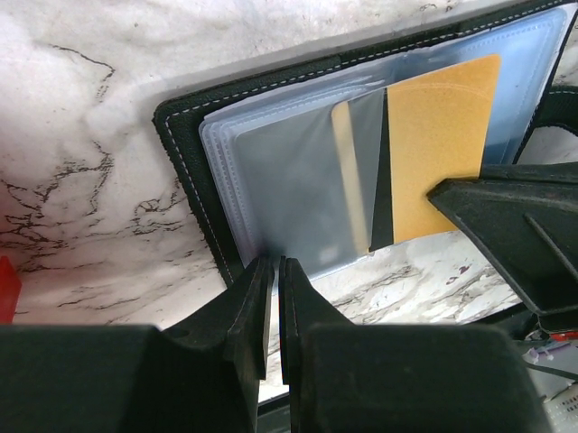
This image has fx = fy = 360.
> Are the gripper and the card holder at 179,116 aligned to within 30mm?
no
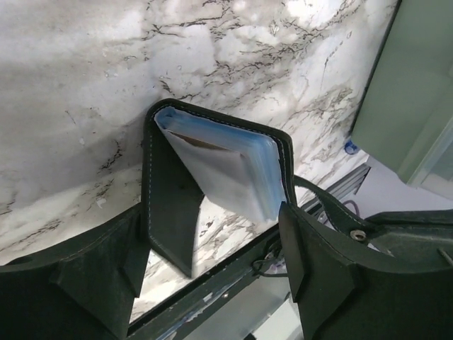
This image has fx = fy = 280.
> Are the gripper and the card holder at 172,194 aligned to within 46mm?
yes
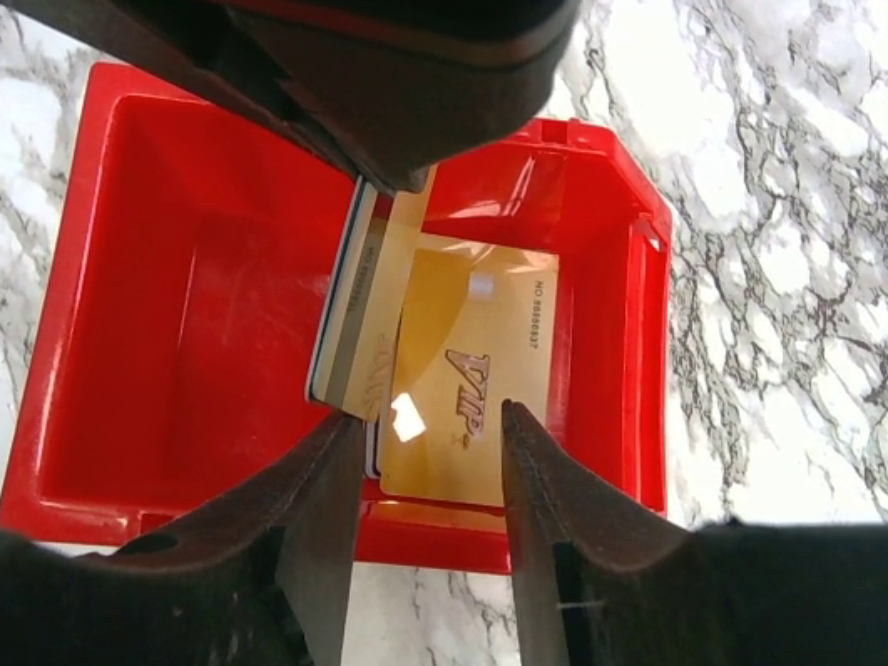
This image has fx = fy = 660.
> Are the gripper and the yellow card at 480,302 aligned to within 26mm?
no
